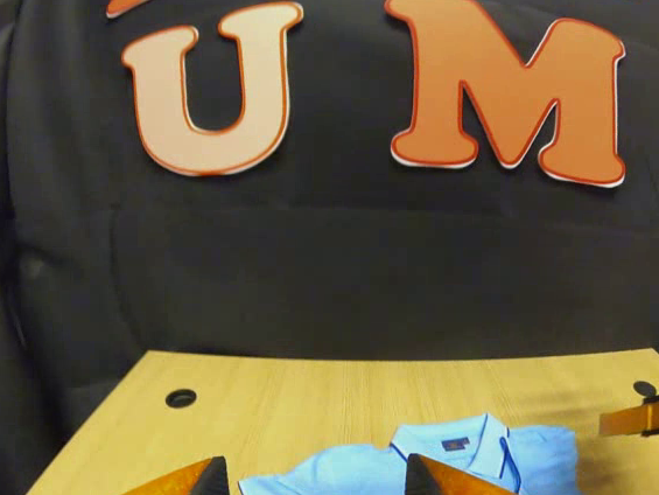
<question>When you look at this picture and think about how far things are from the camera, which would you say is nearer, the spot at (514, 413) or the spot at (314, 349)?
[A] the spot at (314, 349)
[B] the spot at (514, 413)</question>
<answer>[B]</answer>
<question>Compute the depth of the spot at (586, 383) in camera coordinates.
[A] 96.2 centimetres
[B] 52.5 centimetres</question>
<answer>[B]</answer>
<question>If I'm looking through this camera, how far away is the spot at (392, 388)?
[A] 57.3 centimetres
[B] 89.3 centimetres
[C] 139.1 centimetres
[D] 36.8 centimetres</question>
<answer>[A]</answer>
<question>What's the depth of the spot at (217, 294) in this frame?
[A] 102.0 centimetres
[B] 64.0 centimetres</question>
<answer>[B]</answer>
